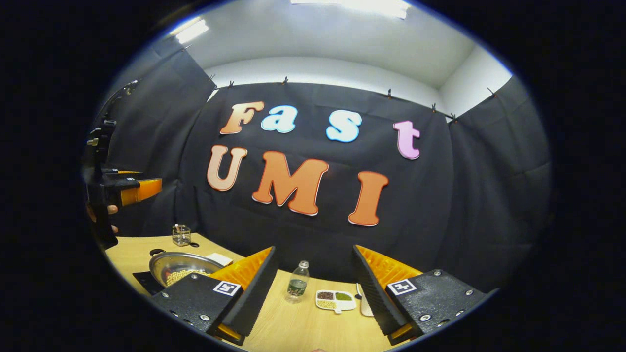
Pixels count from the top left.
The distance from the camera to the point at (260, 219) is 80.1 centimeters.
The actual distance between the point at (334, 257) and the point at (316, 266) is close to 11.1 centimeters.
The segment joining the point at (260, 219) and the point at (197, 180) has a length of 51.7 centimeters.
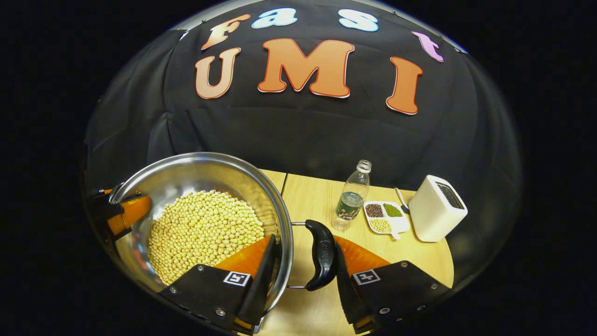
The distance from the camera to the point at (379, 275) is 6.0 centimeters.
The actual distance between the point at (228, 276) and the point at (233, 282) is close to 0.7 centimeters.
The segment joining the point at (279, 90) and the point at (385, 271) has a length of 51.1 centimeters.
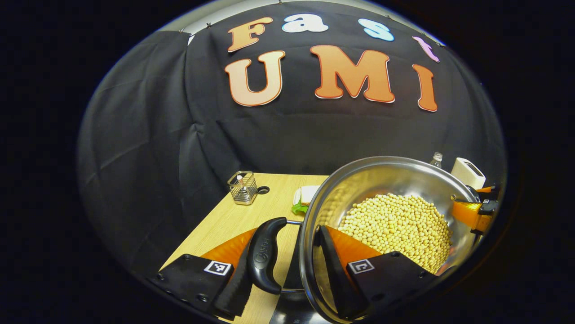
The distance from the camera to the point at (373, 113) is 47.6 centimeters.
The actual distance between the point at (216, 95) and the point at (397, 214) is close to 84.0 centimeters.
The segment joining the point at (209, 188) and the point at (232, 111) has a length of 47.5 centimeters.
